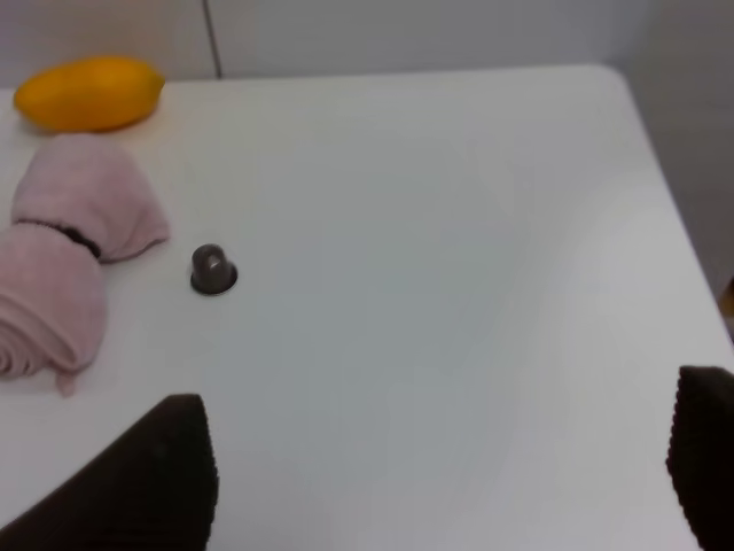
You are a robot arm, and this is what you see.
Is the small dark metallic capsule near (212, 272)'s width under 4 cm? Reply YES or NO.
YES
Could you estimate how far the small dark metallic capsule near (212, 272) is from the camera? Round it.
37 cm
